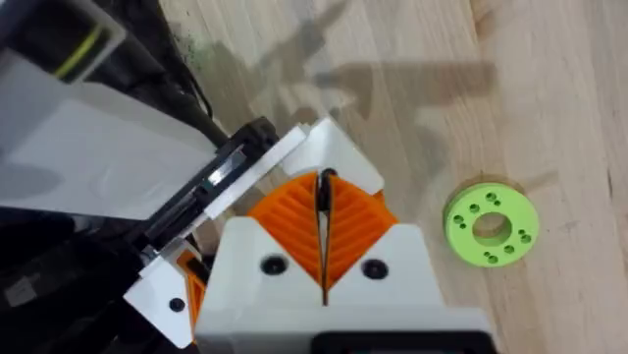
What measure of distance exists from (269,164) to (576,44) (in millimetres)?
316

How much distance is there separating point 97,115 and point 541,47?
1.187 feet

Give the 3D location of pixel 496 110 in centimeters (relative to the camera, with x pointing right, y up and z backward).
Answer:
(17.3, 6.0, -35.0)

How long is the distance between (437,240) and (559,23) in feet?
0.780

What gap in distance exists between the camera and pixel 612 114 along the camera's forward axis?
1.108ft

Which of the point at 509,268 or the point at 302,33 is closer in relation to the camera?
the point at 302,33

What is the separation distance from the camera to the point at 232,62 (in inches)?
14.63

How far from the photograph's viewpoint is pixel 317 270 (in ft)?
0.407

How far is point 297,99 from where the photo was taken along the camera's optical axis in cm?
37.2

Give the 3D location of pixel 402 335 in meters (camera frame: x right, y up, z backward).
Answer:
(0.022, -0.043, -0.095)

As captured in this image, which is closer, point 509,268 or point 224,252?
point 224,252

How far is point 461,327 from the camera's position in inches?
3.80

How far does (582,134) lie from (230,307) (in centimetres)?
37.7

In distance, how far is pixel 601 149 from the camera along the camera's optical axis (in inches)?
13.66

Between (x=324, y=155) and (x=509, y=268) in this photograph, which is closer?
(x=324, y=155)

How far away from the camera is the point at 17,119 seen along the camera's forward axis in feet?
0.375

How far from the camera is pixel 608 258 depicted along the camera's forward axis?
37.4 cm
